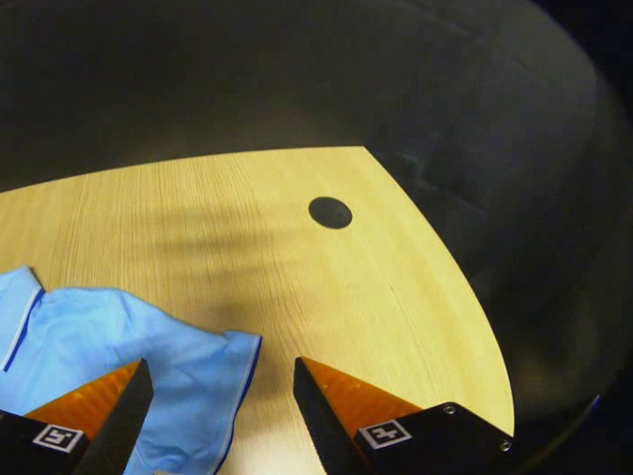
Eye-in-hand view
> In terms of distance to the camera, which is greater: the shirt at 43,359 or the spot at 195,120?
The spot at 195,120 sits farther back.
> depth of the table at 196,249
Close to 263mm.
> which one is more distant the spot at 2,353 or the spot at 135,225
It's the spot at 135,225.
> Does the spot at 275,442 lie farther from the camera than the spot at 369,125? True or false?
false
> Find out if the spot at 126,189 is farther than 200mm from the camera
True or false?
true
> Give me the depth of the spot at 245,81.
Depth: 269mm.
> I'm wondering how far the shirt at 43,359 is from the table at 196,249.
I'd say 187mm.
